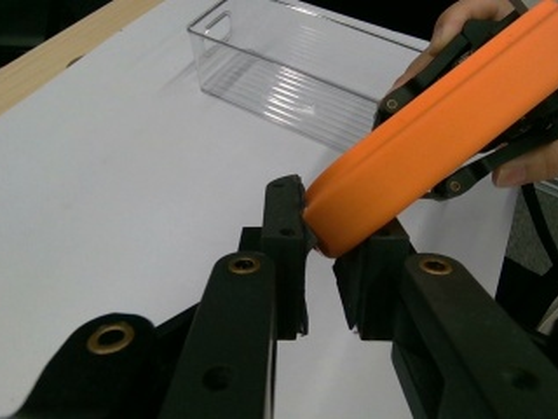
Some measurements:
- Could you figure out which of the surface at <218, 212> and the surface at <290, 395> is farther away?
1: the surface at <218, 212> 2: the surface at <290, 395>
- 1
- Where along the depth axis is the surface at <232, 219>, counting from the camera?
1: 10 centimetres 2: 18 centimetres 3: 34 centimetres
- 3
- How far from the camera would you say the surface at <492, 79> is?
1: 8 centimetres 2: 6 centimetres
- 1
